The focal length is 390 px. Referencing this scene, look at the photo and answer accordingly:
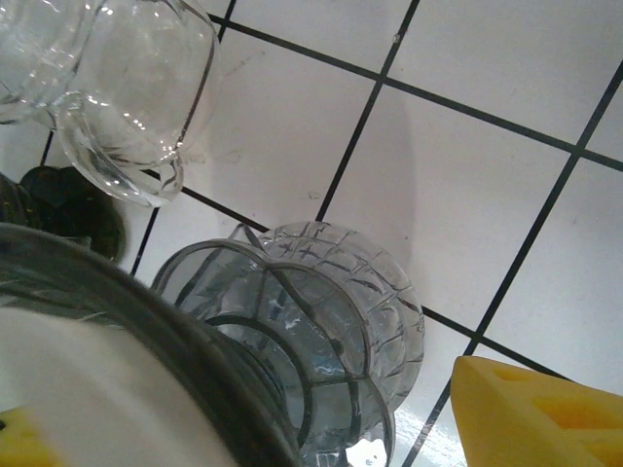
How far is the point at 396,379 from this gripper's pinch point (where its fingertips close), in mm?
109

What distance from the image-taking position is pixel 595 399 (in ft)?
0.221

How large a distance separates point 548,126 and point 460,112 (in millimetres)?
40

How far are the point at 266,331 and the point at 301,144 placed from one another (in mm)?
126

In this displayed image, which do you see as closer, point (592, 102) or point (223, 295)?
point (223, 295)

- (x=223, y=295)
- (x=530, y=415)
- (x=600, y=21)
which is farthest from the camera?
(x=600, y=21)

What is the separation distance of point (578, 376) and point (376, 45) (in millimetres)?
191

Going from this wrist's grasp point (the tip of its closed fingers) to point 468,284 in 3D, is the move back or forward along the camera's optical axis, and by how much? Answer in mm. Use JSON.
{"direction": "forward", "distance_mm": 99}

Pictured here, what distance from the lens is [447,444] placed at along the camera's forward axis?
0.651ft

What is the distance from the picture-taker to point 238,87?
0.222m

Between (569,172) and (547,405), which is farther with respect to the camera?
(569,172)

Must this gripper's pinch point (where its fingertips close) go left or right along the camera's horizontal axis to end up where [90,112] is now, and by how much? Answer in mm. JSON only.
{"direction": "left", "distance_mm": 100}

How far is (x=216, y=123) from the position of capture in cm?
22.8

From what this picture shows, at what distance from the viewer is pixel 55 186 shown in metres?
0.246

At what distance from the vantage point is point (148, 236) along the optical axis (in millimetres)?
245

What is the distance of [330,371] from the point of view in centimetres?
11.7

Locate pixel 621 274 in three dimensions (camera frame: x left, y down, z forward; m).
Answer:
(-0.141, 0.017, 0.173)

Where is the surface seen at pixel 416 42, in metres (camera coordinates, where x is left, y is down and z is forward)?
(-0.053, -0.099, 0.194)

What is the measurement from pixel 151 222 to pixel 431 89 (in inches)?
7.18

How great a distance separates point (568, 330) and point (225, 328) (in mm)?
162

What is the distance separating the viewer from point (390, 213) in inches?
7.94

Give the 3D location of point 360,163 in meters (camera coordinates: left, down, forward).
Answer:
(-0.026, -0.039, 0.205)

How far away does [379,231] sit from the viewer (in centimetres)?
20.4

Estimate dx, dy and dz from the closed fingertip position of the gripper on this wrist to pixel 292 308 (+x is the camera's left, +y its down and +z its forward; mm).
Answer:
(8, -13, 22)

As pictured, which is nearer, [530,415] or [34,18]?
[530,415]

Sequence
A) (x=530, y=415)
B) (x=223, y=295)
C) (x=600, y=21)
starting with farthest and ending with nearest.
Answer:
(x=600, y=21), (x=223, y=295), (x=530, y=415)

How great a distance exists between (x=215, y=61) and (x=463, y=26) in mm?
136
